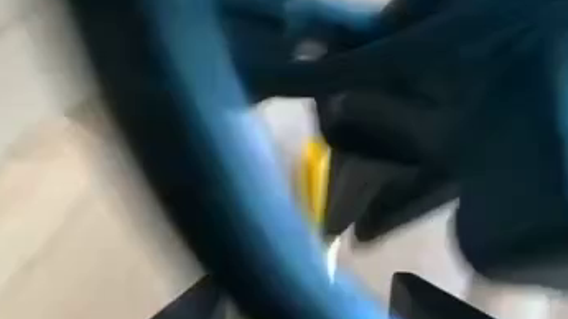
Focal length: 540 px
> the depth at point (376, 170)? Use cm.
Close to 15 cm.
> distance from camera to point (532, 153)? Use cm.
It's about 11 cm away.
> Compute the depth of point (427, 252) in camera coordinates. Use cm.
Roughly 27 cm from the viewpoint.
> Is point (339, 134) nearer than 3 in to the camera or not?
no
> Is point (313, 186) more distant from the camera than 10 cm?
yes
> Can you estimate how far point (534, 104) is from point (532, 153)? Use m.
About 0.01 m apart.
